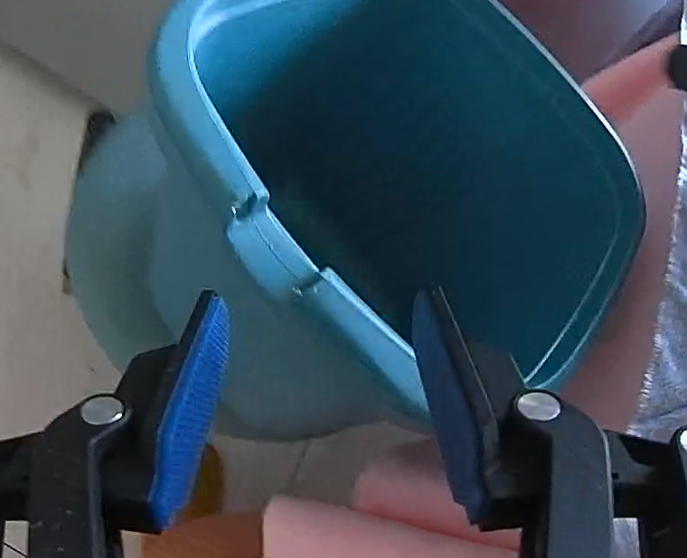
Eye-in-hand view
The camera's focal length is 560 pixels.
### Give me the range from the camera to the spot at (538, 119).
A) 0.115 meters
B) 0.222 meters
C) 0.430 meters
B) 0.222 meters

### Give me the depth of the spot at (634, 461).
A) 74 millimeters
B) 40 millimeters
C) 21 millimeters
A) 74 millimeters

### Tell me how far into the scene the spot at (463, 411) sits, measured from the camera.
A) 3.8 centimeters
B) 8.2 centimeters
B) 8.2 centimeters

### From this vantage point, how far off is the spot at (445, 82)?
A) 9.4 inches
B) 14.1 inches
A) 9.4 inches

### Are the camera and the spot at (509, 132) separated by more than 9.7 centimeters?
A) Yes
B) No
A) Yes

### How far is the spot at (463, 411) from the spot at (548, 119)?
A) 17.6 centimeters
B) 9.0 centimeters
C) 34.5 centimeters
A) 17.6 centimeters

